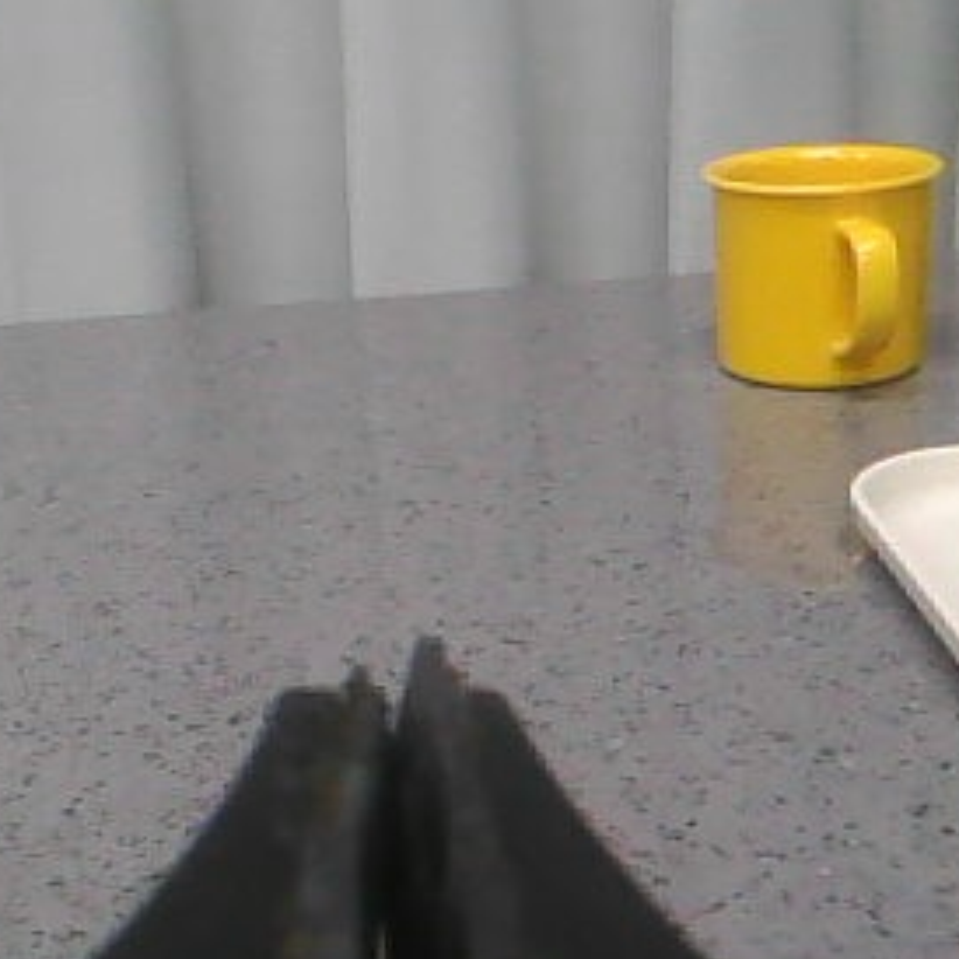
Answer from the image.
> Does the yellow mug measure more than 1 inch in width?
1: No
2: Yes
2: Yes
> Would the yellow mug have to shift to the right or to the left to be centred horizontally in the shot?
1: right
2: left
2: left
